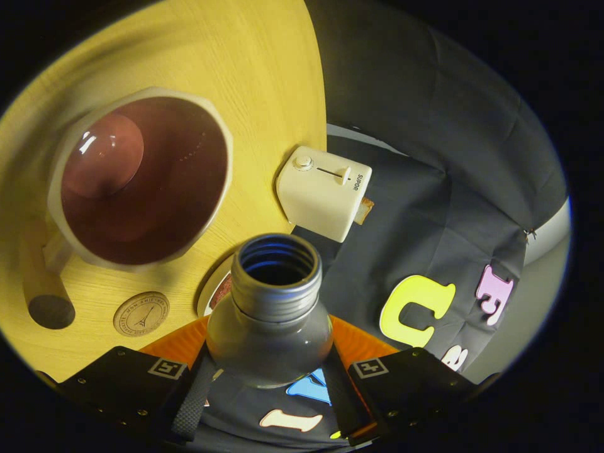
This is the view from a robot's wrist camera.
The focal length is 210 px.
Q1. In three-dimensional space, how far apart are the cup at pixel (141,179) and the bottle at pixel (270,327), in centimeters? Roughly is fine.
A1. Around 14 cm, point to point.

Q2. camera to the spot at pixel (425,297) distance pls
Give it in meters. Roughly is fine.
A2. Estimated at 0.61 m.

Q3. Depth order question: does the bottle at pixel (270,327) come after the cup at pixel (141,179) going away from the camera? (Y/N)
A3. N.

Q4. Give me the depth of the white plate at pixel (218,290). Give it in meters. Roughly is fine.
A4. Maybe 0.28 m.

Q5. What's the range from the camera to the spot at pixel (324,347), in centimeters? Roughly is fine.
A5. Somewhere near 9 cm.

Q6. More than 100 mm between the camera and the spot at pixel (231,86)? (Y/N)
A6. Y.

